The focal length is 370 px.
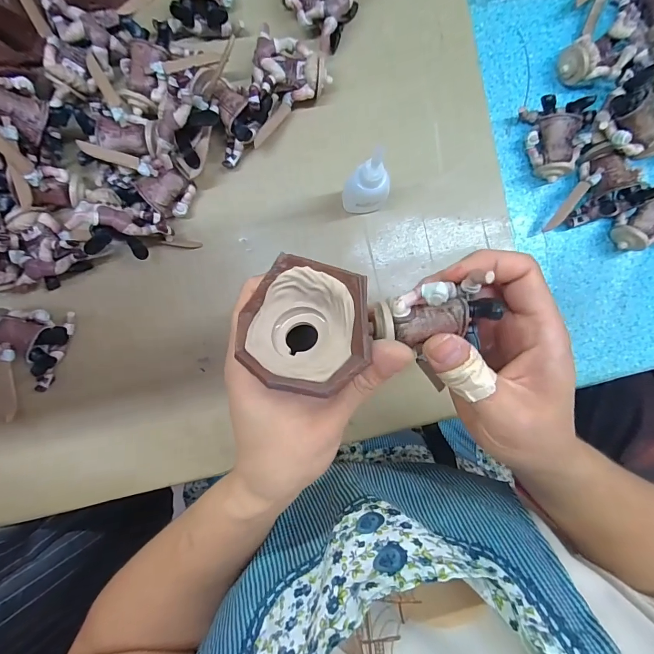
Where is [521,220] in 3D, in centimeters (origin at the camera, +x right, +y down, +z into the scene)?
(16.4, -8.9, 30.8)

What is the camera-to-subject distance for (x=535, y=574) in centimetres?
20.3

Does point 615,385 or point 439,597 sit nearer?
point 439,597

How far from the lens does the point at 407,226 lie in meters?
0.304

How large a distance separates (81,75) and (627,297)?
18.41 inches

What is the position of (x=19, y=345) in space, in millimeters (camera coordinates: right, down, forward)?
(-231, 14, 275)

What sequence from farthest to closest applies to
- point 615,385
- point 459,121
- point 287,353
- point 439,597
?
point 615,385
point 459,121
point 439,597
point 287,353

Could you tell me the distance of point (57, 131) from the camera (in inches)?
10.62

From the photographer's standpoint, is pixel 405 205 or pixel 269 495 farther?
pixel 405 205

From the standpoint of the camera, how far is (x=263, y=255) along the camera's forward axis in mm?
304

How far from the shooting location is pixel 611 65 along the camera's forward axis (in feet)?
0.929

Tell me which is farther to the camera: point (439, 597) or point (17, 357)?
point (17, 357)

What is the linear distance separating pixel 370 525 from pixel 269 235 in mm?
222

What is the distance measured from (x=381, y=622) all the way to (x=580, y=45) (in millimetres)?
409

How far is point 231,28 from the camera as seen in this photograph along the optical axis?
28.2 centimetres

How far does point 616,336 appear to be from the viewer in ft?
1.034

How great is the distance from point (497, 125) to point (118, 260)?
12.94 inches

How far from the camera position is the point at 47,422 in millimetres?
299

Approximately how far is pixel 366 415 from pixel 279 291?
17.3 centimetres

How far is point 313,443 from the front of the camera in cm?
17.7

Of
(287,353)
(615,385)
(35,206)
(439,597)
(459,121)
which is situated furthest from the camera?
(615,385)

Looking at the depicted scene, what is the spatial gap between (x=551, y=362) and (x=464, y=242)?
0.157 metres

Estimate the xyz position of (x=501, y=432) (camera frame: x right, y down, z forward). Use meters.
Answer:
(0.084, 0.050, 0.175)
